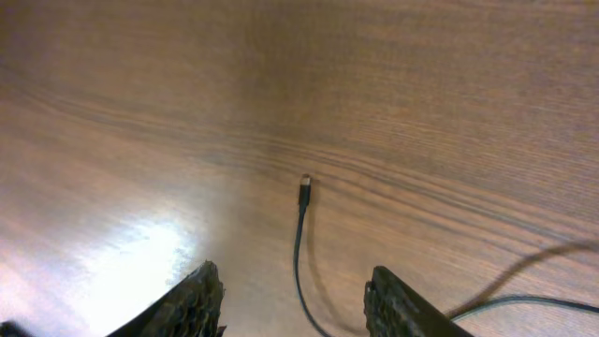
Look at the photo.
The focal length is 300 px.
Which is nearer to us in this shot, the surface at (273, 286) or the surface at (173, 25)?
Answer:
the surface at (273, 286)
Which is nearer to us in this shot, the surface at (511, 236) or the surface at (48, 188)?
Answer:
the surface at (511, 236)
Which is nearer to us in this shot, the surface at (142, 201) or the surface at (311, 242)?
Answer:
the surface at (311, 242)
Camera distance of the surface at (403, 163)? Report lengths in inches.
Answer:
9.7 inches
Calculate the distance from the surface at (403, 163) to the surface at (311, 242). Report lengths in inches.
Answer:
4.2 inches
